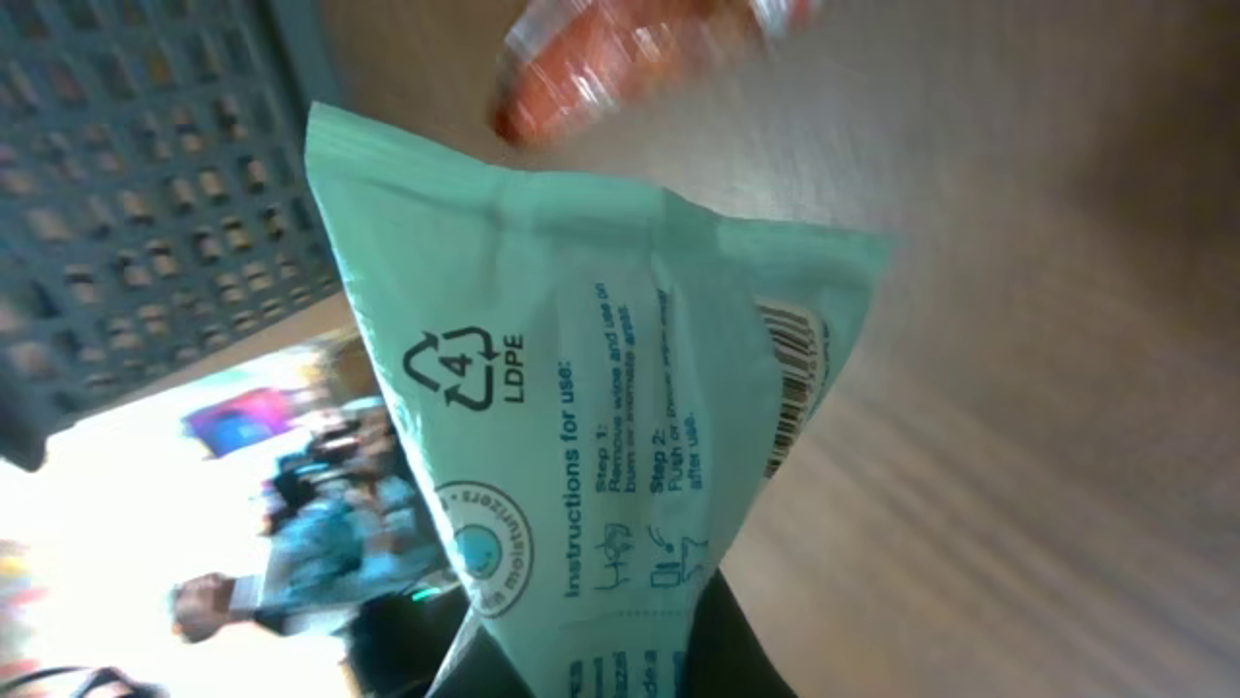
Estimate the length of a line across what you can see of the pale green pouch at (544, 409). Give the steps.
Physical size ~ 5.2 cm
Edges: (492, 632), (600, 177)
Apparent size = sqrt((600 - 492)**2 + (632 - 177)**2) = 468 px
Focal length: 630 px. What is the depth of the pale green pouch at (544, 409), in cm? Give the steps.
Distance = focal length * physical size / apparent size = 630 * 5.2 / 468 = 7.0 cm
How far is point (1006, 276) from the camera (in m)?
0.107
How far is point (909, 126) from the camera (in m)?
0.110
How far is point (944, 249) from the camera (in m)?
0.114
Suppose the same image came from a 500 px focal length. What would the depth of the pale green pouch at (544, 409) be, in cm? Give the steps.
Distance = focal length * physical size / apparent size = 500 * 5.2 / 468 = 5.6 cm
